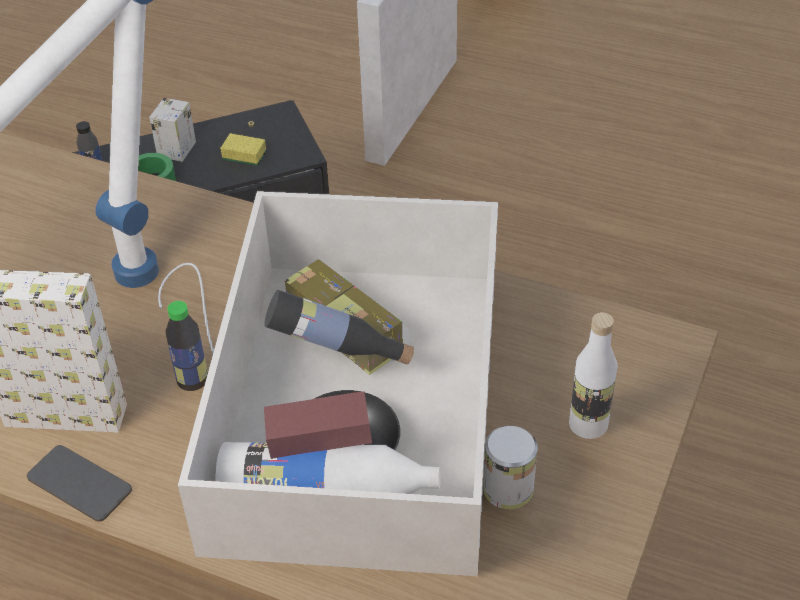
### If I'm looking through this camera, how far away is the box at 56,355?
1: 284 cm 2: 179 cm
2: 179 cm

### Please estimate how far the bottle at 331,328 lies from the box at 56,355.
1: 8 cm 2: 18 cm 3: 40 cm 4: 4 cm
3: 40 cm

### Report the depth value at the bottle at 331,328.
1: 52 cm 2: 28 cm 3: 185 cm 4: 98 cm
3: 185 cm

